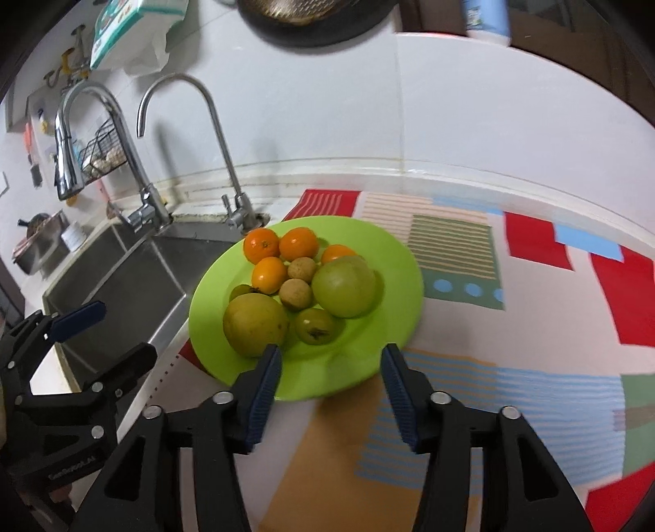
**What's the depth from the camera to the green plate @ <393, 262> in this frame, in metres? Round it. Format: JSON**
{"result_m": 0.23}

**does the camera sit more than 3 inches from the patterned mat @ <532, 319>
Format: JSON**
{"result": true}

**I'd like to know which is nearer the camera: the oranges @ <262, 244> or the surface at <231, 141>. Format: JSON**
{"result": "oranges @ <262, 244>"}

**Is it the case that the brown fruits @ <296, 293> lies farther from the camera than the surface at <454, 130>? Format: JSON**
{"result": false}

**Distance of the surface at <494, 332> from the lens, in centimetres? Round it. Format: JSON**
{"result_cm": 18}

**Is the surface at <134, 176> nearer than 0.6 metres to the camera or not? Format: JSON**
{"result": true}

